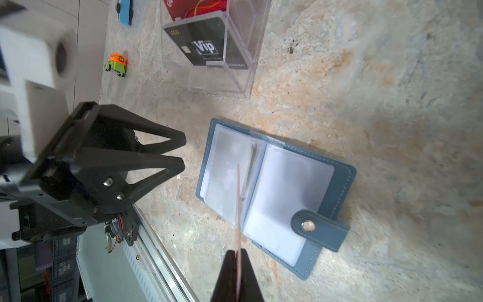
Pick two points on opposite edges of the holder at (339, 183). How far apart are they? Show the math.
True size ≈ 10.3 cm
Opposite edges: (253, 243), (291, 143)
Apparent size = √((291 − 253)² + (243 − 143)²) = 107 px
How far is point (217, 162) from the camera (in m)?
0.204
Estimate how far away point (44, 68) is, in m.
0.102
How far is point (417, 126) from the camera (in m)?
0.110
